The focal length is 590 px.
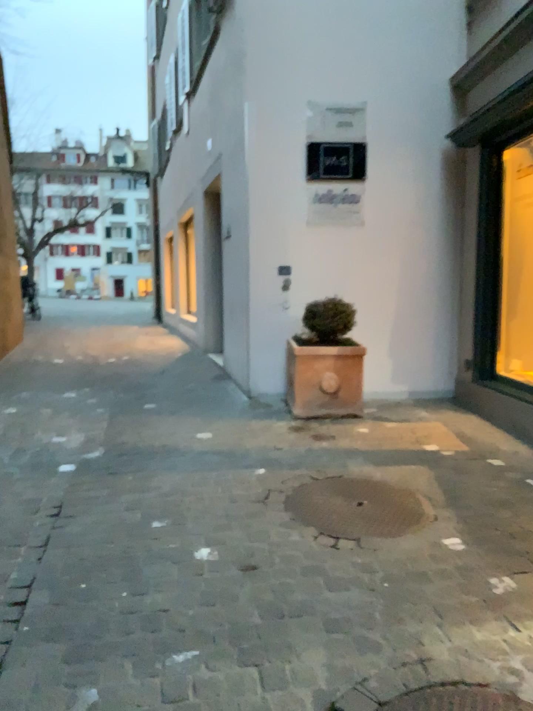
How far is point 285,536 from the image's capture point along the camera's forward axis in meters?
2.62

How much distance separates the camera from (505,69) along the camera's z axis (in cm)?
402

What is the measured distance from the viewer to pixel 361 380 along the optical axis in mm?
4711

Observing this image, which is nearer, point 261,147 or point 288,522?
point 288,522

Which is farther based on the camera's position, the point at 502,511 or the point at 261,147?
the point at 261,147

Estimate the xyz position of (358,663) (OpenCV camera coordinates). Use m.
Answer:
(0.28, 0.97, 1.81)

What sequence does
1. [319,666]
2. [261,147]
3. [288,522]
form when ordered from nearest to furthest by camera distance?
[319,666]
[288,522]
[261,147]

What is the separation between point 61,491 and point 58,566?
2.67ft

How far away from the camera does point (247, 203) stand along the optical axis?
495 cm

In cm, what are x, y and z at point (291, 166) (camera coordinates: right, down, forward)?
(22, -152, 497)

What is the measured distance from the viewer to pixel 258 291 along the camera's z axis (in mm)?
4965

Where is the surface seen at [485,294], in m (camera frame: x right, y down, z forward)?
(1.72, -0.42, 4.61)

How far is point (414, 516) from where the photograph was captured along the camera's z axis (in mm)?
2787

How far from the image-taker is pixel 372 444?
12.7 feet

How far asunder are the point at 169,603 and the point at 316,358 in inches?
103

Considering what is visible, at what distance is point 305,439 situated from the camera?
157 inches

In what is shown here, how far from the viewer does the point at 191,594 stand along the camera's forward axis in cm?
216

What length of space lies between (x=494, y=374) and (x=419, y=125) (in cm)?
215

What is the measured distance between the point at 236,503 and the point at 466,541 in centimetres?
111

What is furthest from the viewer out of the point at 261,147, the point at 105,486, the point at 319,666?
the point at 261,147

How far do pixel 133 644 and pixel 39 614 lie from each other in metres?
0.41

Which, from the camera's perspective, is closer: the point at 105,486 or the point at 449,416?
the point at 105,486

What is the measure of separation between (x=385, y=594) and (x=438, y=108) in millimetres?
4151
